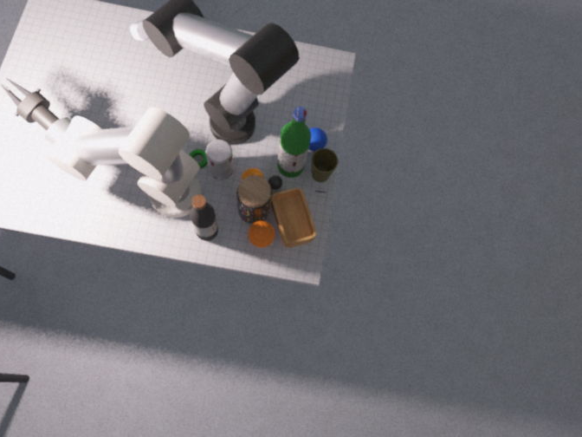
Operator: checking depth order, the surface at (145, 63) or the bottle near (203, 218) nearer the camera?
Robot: the bottle near (203, 218)
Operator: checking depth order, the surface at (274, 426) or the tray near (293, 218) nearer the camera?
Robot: the tray near (293, 218)
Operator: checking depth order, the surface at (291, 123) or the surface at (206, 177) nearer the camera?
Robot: the surface at (291, 123)
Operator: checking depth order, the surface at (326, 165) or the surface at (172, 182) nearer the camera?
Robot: the surface at (172, 182)
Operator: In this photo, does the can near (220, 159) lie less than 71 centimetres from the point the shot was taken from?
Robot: no
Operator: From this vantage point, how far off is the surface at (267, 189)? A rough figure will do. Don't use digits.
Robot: one hundred thirty-one centimetres
